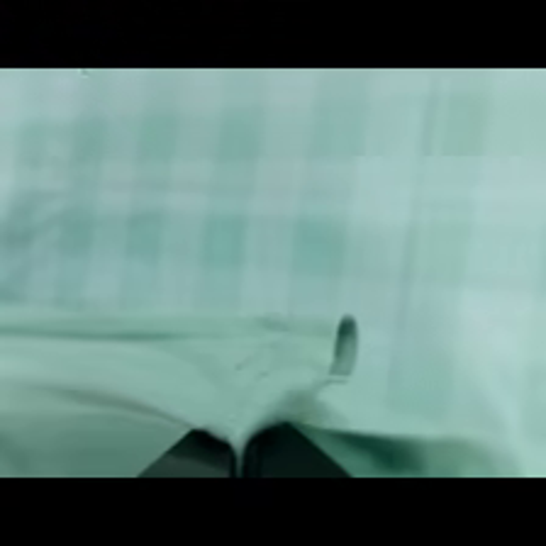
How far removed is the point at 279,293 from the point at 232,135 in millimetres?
135

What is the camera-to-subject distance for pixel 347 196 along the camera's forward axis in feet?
1.283

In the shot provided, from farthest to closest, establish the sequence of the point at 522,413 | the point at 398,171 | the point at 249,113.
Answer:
the point at 249,113 > the point at 398,171 > the point at 522,413

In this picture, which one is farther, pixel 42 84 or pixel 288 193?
pixel 42 84

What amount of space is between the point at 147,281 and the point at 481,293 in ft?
0.856

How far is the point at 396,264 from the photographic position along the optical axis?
0.369 meters

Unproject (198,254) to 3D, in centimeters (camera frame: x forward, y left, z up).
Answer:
(44.9, 3.1, 4.0)

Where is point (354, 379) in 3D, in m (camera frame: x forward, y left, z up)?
(0.376, -0.079, -0.050)

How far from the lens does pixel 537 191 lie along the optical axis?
0.333 m

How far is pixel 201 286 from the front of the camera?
44.6cm

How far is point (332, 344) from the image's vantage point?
385mm

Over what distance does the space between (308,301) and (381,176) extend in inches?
3.88

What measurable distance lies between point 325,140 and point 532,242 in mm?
156

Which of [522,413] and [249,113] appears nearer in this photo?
[522,413]

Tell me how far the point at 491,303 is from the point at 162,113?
307 millimetres

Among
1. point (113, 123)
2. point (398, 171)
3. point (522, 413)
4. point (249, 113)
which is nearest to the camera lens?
point (522, 413)

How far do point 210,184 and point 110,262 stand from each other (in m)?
0.118

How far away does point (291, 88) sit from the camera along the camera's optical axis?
1.384 ft

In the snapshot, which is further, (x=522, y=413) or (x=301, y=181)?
(x=301, y=181)

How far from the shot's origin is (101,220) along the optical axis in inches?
19.88

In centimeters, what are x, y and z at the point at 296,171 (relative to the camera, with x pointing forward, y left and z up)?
(41.3, -4.4, 9.8)

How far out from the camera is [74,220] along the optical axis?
1.713 feet

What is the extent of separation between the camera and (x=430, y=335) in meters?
0.352
